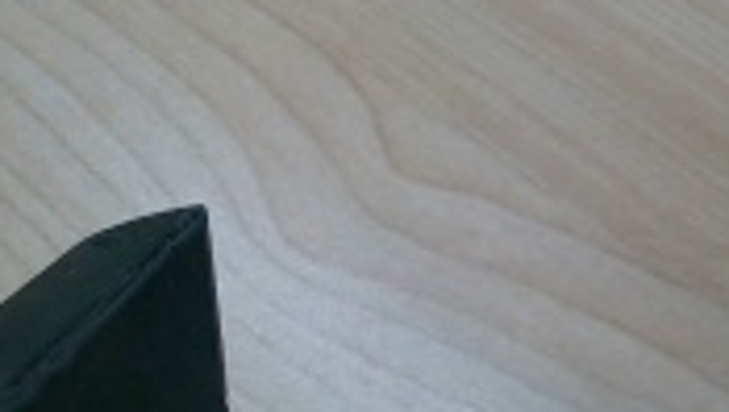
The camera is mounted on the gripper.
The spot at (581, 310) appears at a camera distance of 15.8 centimeters.
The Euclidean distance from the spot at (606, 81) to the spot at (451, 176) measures 4.1 centimeters.
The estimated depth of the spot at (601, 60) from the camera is 19.0 centimeters.
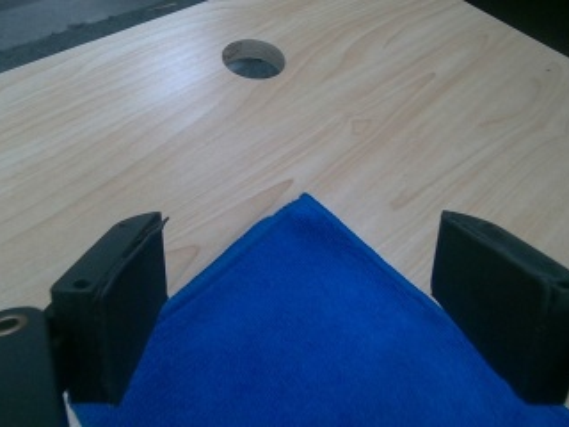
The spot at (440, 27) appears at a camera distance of 36.9 centimeters.
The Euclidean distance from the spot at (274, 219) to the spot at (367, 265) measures 5.6 centimeters.
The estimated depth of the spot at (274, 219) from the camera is 21.6 centimeters.
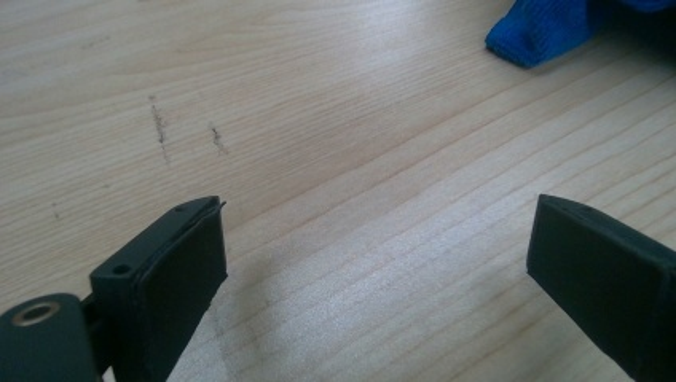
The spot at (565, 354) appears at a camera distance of 9.7 centimeters.
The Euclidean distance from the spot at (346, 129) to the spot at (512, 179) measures 6.5 centimeters.
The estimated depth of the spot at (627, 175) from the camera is 12.5 centimeters.
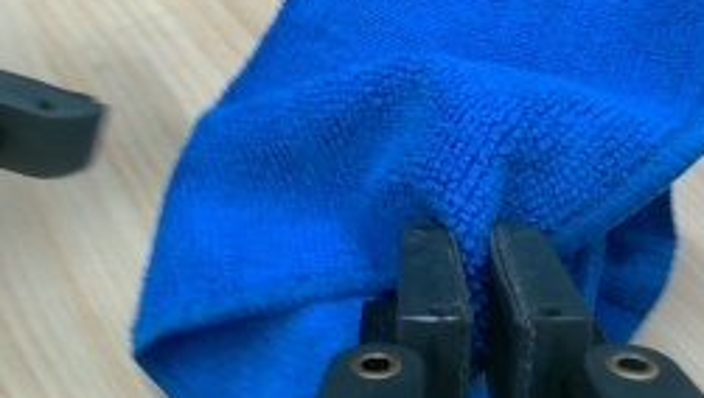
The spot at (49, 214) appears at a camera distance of 21.4 centimeters.
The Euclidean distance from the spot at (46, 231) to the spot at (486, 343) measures 17.1 centimeters.
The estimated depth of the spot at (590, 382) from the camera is 6.3 centimeters.
